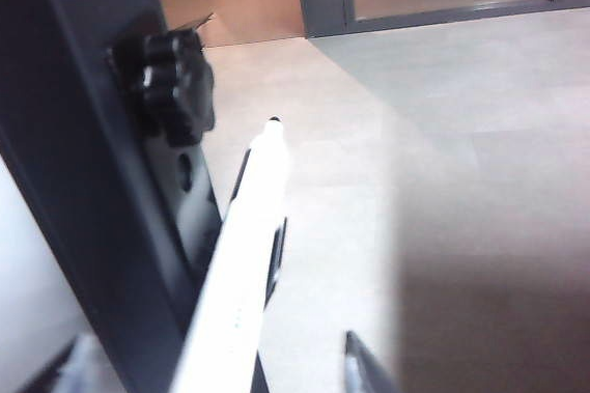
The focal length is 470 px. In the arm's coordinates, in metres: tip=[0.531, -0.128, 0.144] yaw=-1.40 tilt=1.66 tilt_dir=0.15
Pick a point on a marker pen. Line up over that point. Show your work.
Marker pen: pixel (239, 270)
Going straight down, the gripper lands at: (220, 337)
Gap right in the picture ≈ 0.004 m
Gap up in the picture ≈ 0.012 m
Picture right, in the arm's axes = (cos(yaw), sin(yaw)) = (cos(-1.40), sin(-1.40)) = (0.170, -0.985)
Picture up, in the arm's axes = (-sin(yaw), cos(yaw)) = (0.985, 0.170)
Move = gap right × picture right + gap up × picture up = 0.004 × (0.170, -0.985) + 0.012 × (0.985, 0.170) = (0.013, -0.002) m
Goal = tip + move = (0.531, -0.128) + (0.013, -0.002) = (0.544, -0.130) m
Length of the move = √(0.013² + (-0.002)²) = 0.013 m
Lined up before the move (within 0.02 m)? 0.013 < 0.02, so yes
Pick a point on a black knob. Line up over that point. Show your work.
Black knob: pixel (176, 83)
Going straight down, the gripper lands at: (220, 337)
Gap right in the picture ≈ 0.002 m
Gap up in the picture ≈ 0.013 m
Picture right, in the arm's axes = (cos(yaw), sin(yaw)) = (cos(-1.40), sin(-1.40)) = (0.170, -0.985)
Picture up, in the arm's axes = (-sin(yaw), cos(yaw)) = (0.985, 0.170)
Move = gap right × picture right + gap up × picture up = 0.002 × (0.170, -0.985) + 0.013 × (0.985, 0.170) = (0.013, 0.000) m
Goal = tip + move = (0.531, -0.128) + (0.013, 0.000) = (0.544, -0.128) m
Length of the move = √(0.013² + 0.000²) = 0.013 m
Lined up before the move (within 0.02 m)? 0.013 < 0.02, so yes
